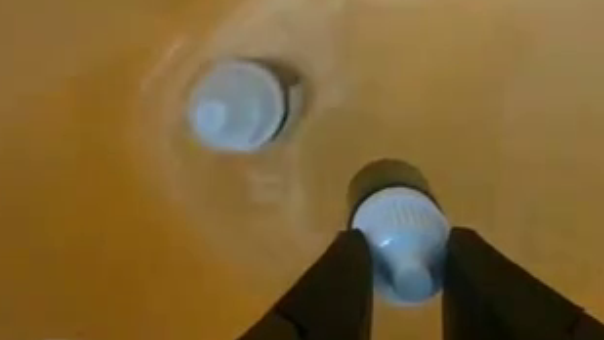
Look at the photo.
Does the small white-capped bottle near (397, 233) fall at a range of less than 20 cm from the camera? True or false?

true

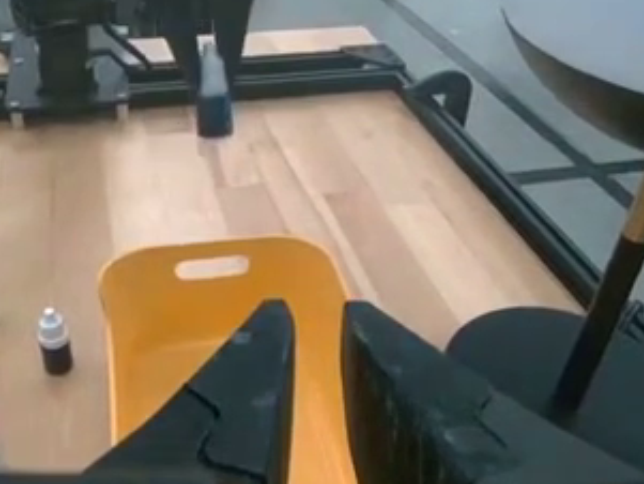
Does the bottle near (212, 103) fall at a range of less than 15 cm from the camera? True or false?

false

